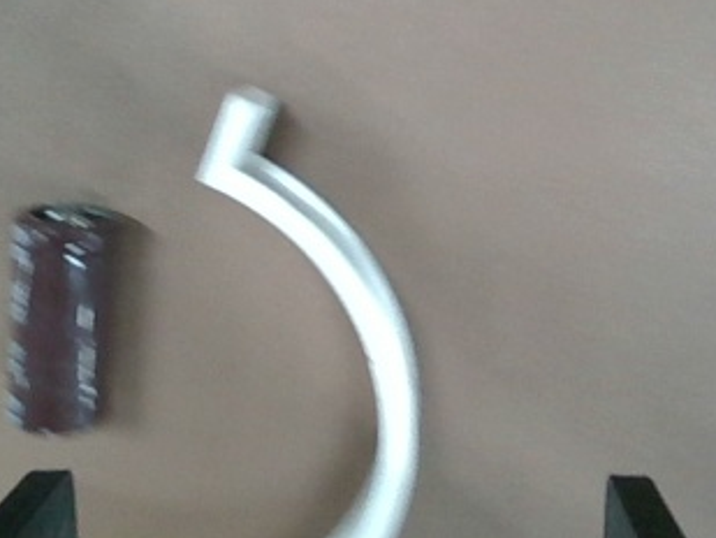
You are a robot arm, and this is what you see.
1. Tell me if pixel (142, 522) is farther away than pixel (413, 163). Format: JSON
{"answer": true}
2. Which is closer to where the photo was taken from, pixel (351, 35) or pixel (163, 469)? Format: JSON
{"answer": "pixel (351, 35)"}
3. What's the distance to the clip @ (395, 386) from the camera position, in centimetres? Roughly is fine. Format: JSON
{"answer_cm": 25}
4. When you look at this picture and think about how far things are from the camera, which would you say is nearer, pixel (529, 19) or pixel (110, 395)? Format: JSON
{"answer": "pixel (529, 19)"}
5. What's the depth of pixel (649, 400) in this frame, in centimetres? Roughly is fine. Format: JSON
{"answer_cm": 27}
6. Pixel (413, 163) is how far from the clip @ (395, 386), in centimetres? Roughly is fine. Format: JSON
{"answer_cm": 6}
